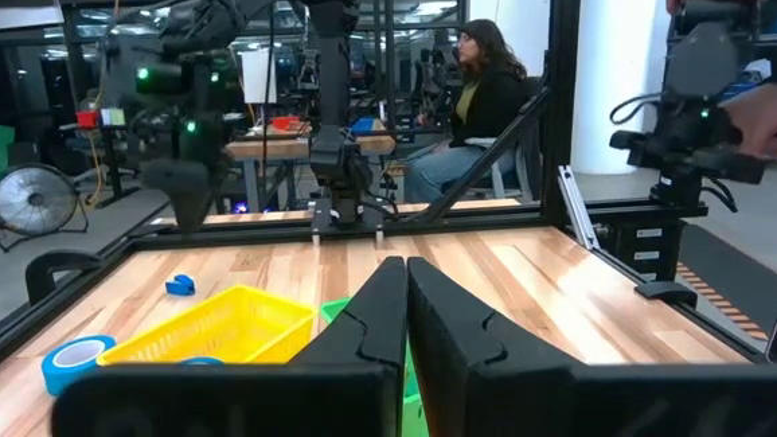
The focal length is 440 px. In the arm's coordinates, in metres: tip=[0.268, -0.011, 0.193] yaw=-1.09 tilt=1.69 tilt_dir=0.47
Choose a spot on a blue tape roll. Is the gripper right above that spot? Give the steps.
Blue tape roll: at (70, 361)
Spot straight below the gripper: below the picture
Error right in the picture ≈ -0.295 m
Error up in the picture ≈ 0.251 m
Picture right, in the arm's axes = (cos(yaw), sin(yaw)) = (cos(-1.09), sin(-1.09)) = (0.462, -0.887)
Picture up, in the arm's axes = (-sin(yaw), cos(yaw)) = (0.887, 0.462)
Move = error right × picture right + error up × picture up = -0.295 × (0.462, -0.887) + 0.251 × (0.887, 0.462) = (0.086, 0.378) m
Target = tip + move = (0.268, -0.011) + (0.086, 0.378) = (0.354, 0.367) m
Length of the move = √(0.086² + 0.378²) = 0.388 m
Lined up (within 0.02 m)? 0.388 ≥ 0.02, so no
